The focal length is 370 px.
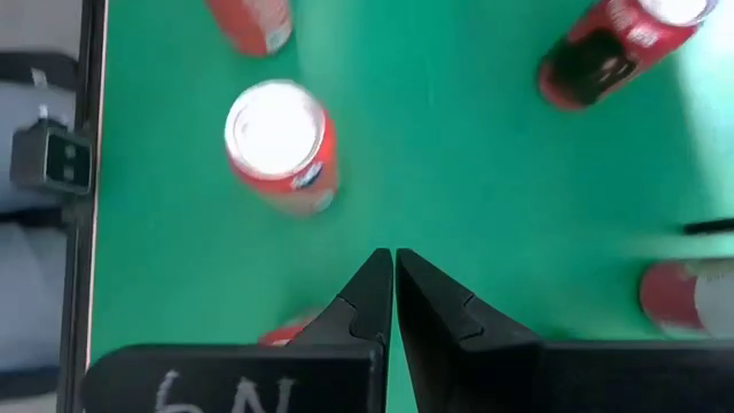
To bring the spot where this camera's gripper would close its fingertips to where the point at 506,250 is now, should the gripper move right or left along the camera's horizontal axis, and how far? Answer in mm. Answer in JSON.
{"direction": "right", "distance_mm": 111}

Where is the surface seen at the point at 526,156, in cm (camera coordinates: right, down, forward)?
(14.7, -4.1, 33.5)

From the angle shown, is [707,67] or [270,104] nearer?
[270,104]

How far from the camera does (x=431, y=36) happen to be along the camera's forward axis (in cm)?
35.3

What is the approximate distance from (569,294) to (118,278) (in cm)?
37.7

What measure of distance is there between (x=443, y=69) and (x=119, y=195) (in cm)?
30.8

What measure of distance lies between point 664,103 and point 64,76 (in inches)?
21.87

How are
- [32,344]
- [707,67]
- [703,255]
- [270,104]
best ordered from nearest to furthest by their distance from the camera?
1. [270,104]
2. [32,344]
3. [703,255]
4. [707,67]

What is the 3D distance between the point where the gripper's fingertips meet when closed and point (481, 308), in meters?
0.041

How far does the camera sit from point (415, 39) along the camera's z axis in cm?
35.2

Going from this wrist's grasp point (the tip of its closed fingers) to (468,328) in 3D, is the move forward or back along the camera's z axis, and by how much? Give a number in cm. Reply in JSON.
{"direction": "back", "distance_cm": 4.7}

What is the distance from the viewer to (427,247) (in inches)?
12.52

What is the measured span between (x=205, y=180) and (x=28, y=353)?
0.190 meters

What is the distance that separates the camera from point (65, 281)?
0.989 feet

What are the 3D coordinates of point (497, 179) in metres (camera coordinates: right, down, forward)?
(0.118, -0.020, 0.331)

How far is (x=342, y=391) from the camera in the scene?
37 mm

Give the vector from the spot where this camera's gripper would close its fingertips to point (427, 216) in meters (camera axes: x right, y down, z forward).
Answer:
(0.043, -0.007, 0.214)

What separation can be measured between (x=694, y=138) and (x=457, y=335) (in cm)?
41.6

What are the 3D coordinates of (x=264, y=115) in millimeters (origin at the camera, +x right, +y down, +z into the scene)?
(-56, -48, 207)

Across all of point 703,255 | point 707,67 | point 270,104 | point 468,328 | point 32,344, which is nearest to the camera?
point 468,328

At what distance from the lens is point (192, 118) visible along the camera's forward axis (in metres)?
0.331

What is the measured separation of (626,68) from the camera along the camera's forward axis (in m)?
0.265

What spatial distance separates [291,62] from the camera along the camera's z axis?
34.3 centimetres

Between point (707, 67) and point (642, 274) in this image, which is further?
point (707, 67)

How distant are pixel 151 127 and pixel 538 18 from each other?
14.85 inches

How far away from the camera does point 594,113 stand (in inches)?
13.59

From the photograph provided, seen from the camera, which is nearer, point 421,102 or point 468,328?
point 468,328
